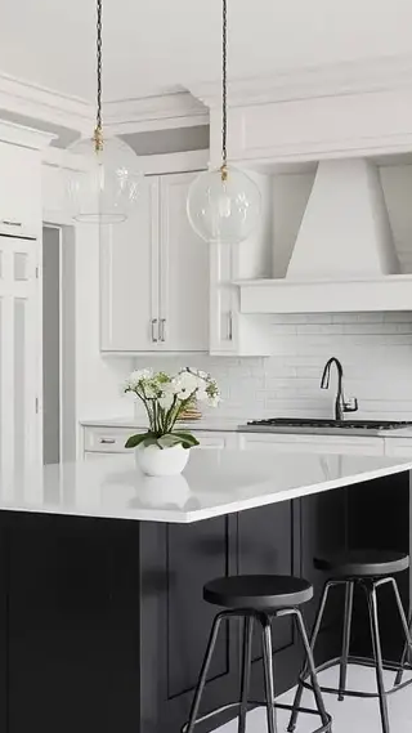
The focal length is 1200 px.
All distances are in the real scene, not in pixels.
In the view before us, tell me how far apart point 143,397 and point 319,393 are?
12.1 feet

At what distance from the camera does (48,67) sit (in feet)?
22.0

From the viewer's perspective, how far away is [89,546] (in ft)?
11.2

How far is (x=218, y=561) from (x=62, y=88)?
12.9 ft

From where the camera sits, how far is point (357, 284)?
6877 millimetres

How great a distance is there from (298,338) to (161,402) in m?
3.75

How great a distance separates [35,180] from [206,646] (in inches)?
150

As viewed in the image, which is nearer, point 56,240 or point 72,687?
point 72,687

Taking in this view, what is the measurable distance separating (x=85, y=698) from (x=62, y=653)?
0.15 metres

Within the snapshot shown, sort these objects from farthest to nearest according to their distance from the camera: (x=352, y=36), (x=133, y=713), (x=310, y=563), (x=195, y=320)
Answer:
(x=195, y=320) > (x=352, y=36) > (x=310, y=563) > (x=133, y=713)

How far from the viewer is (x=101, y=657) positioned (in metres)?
3.39

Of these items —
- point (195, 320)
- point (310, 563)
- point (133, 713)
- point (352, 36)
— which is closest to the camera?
point (133, 713)

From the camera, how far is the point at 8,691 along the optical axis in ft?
11.6

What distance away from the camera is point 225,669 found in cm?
417

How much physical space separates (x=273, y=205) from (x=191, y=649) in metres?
4.17

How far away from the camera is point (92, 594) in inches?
134

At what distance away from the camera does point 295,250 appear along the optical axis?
7119mm

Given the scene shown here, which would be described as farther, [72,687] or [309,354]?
[309,354]

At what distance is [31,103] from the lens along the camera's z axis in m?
7.20

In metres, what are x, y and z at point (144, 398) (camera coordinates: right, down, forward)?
(-0.20, 0.11, 3.98)

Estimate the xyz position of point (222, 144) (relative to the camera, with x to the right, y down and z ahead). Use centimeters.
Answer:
(10, -131, 721)

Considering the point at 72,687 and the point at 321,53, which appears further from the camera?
the point at 321,53

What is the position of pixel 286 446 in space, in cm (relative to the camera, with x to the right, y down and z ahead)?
(46, 46, 686)
